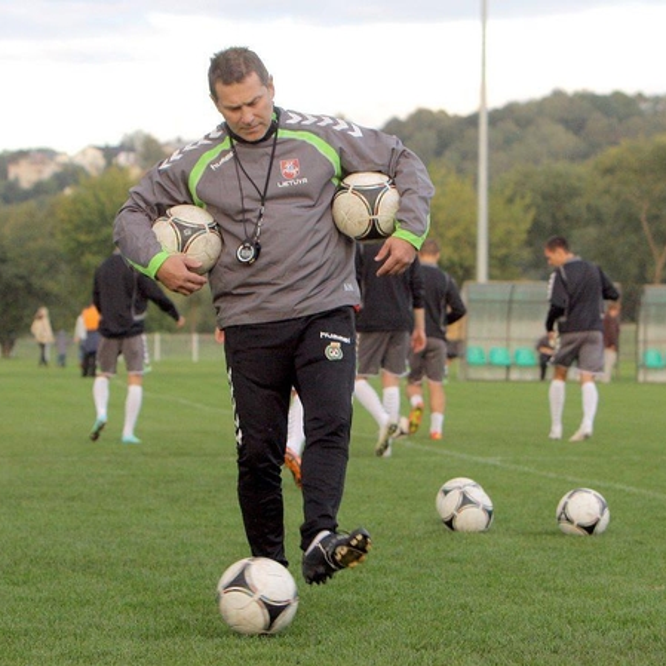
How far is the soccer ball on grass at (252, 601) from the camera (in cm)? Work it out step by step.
Endpoints: (217, 596), (299, 596)
Physical size ≈ 30.3 cm
Size in the image = 299 - 217 = 82 px
Focal length ≈ 1460 px
Distance from the camera = focal length × physical size / size in the image = 1460 × 30.3 / 82 = 539.5 cm
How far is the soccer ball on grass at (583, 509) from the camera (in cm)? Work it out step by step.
Endpoints: (555, 511), (610, 511)
Physical size ≈ 30.1 cm
Size in the image = 610 - 555 = 55 px
Distance from the camera = focal length × physical size / size in the image = 1460 × 30.1 / 55 = 799.0 cm
